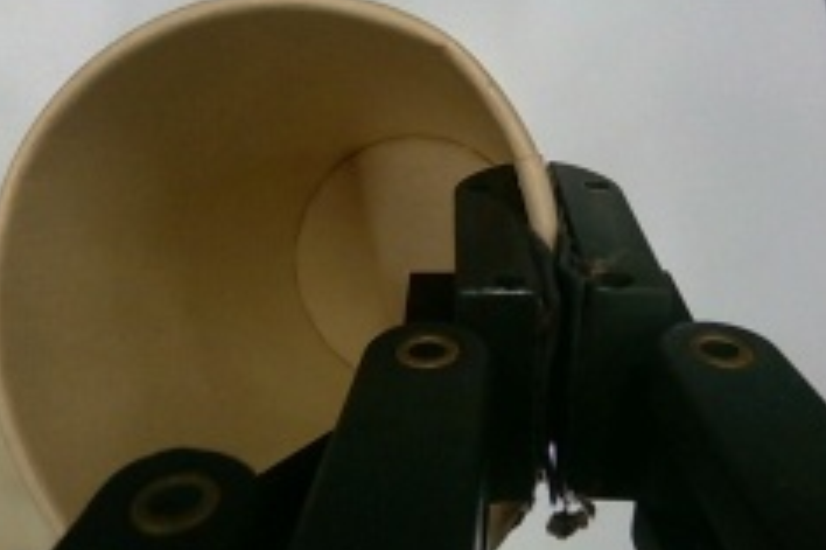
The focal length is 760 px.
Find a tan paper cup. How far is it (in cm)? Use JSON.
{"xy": [225, 215], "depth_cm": 15.8}
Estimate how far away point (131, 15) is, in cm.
30.3
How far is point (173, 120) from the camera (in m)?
0.118
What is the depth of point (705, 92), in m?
0.276
